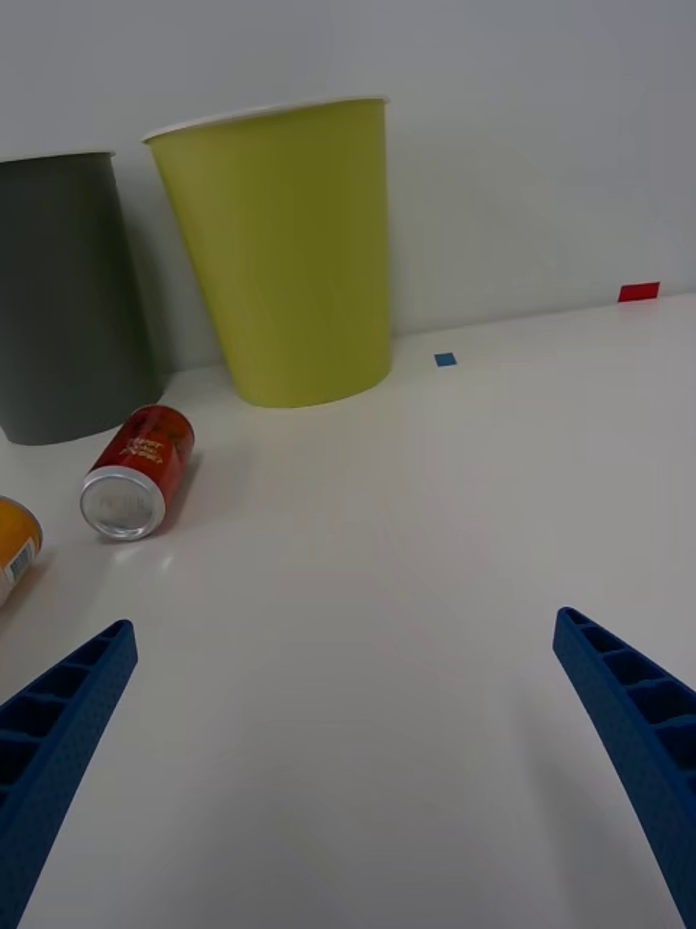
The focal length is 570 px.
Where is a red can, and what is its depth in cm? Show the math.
Location: (137, 473)
Opposite edges: (98, 455), (178, 490)
Size in pixels = √((178 - 98)² + (490 - 455)²) = 87 px
Physical size ≈ 5.3 cm
Distance from the camera = focal length × physical size / size in pixels = 570 × 5.3 / 87 = 34.7 cm
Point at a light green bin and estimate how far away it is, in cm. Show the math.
Location: (284, 248)
Opposite edges: (264, 109), (300, 406)
Size in pixels = √((300 - 264)² + (406 - 109)²) = 299 px
Physical size ≈ 22.9 cm
Distance from the camera = focal length × physical size / size in pixels = 570 × 22.9 / 299 = 43.7 cm
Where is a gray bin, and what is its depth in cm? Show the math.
Location: (60, 292)
Opposite edges: (84, 154), (84, 436)
Size in pixels = 436 - 154 = 282 px
Physical size ≈ 23.7 cm
Distance from the camera = focal length × physical size / size in pixels = 570 × 23.7 / 282 = 47.9 cm
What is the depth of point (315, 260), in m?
0.45
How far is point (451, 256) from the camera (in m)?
0.62
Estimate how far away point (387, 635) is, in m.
0.26
